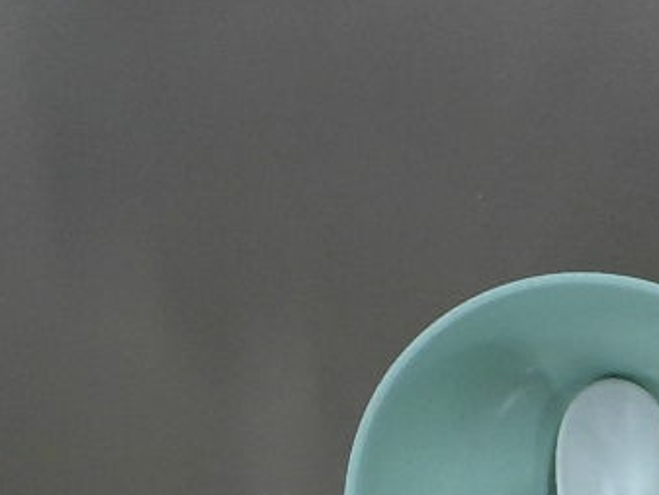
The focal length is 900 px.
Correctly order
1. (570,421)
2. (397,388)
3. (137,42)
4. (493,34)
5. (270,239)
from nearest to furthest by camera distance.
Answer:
(397,388) → (570,421) → (493,34) → (270,239) → (137,42)

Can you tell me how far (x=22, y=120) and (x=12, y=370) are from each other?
3.90 inches

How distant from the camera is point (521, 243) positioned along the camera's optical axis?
30.5 centimetres

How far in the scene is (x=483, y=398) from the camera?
0.287 m

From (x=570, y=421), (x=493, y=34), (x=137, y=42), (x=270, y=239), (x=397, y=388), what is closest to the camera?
(x=397, y=388)

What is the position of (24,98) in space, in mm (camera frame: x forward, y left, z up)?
(368, 123, 60)

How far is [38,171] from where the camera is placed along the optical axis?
1.195 feet

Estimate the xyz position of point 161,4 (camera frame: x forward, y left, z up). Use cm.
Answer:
(35.2, 6.6, 9.5)

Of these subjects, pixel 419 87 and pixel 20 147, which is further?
pixel 20 147

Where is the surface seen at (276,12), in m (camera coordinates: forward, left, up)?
(0.337, 0.020, 0.089)

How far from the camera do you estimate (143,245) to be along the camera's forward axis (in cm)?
34.8

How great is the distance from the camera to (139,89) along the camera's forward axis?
0.353 m

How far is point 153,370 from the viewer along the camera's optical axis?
0.344 metres

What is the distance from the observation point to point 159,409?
0.342 metres

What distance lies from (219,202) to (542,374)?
0.437 ft

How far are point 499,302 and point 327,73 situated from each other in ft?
0.398

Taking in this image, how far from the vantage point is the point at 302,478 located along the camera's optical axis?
0.324 m

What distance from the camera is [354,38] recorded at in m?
0.327

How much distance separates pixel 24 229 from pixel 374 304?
14.6cm

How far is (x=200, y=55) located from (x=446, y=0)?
0.318 feet

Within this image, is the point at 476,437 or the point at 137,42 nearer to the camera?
the point at 476,437

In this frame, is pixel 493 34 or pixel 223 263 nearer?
pixel 493 34

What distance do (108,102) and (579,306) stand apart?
0.660ft
